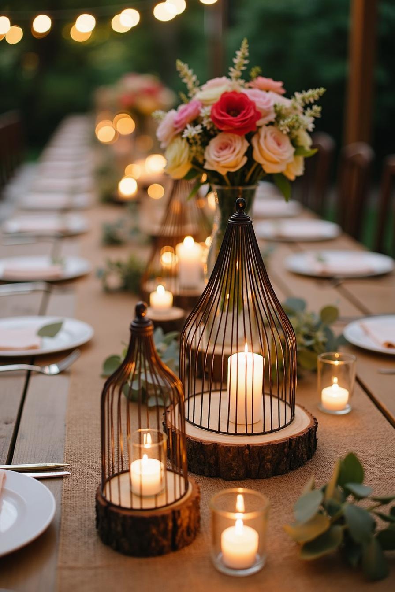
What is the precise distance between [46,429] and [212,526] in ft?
1.70

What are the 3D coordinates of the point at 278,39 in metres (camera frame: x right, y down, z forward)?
(0.97, -3.07, 8.38)

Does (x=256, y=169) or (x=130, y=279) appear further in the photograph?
(x=130, y=279)

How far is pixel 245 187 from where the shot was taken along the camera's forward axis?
1438 millimetres

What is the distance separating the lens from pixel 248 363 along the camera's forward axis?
1084 mm

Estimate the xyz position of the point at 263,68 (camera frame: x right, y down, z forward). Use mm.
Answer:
(818, -2801, 8625)

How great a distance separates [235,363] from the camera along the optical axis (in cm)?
109

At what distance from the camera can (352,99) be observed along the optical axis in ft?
14.6

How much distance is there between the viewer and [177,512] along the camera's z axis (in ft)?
2.84

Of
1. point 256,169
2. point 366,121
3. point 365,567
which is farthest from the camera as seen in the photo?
point 366,121

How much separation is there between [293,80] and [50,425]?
7.77m

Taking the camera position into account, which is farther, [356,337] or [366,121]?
[366,121]

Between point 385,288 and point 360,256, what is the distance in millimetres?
305

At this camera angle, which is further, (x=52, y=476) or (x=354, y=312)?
(x=354, y=312)

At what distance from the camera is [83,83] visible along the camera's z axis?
49.1 ft

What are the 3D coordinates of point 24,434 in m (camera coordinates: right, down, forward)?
(-0.30, 0.24, 1.21)

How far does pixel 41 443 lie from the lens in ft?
3.86

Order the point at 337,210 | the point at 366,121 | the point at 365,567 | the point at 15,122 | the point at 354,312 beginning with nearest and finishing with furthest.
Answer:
the point at 365,567 < the point at 354,312 < the point at 337,210 < the point at 366,121 < the point at 15,122

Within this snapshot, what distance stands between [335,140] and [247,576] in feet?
26.7

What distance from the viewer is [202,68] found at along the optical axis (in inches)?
470

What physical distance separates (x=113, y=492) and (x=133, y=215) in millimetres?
2167

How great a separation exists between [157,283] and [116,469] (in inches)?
34.7

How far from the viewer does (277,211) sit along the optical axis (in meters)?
3.33
